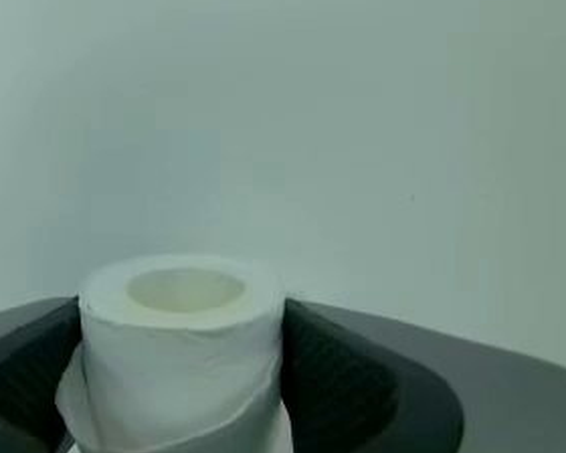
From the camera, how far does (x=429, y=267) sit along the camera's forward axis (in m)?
0.109

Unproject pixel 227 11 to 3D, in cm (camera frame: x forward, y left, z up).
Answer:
(11.2, 2.0, 9.4)

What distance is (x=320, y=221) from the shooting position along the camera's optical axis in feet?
0.380

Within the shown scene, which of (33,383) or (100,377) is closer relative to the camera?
(33,383)

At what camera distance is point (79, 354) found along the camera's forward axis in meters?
0.078

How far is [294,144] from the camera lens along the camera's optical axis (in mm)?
114

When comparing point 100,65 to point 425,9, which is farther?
point 100,65

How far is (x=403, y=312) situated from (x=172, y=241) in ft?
0.315

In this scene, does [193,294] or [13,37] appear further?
[13,37]

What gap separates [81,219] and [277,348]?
0.412 ft

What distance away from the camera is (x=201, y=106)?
12.1cm

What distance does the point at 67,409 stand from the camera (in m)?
0.073

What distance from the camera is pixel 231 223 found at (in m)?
0.124

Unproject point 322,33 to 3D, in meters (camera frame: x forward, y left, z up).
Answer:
(0.105, -0.019, 0.072)

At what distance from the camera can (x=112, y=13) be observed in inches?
4.95

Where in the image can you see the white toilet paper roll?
(180, 433)

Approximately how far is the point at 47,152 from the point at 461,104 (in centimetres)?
21.5

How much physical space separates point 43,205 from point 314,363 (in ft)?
0.583
